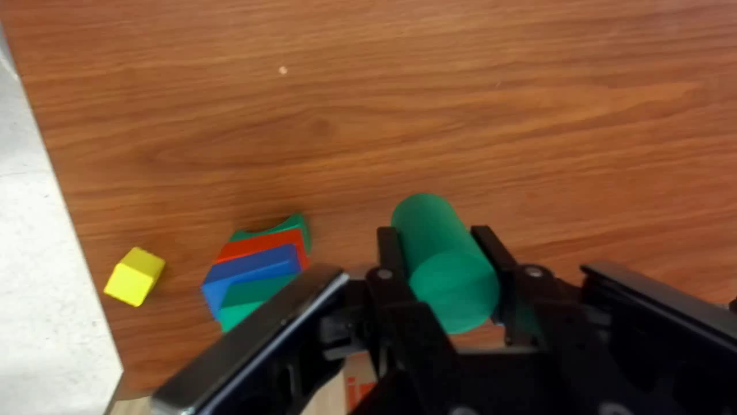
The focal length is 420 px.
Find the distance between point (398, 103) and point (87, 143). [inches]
approximately 9.3in
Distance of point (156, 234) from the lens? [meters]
approximately 0.343m
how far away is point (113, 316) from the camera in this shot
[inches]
approximately 14.3in
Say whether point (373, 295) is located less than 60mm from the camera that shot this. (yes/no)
no
